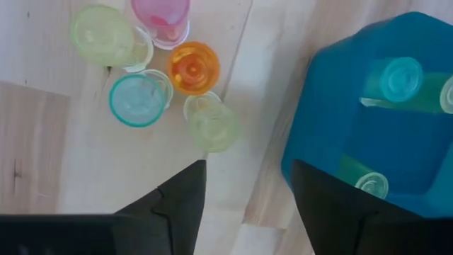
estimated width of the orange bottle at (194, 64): 0.8in.
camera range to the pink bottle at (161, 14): 3.5in.
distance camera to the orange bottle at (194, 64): 3.8in.
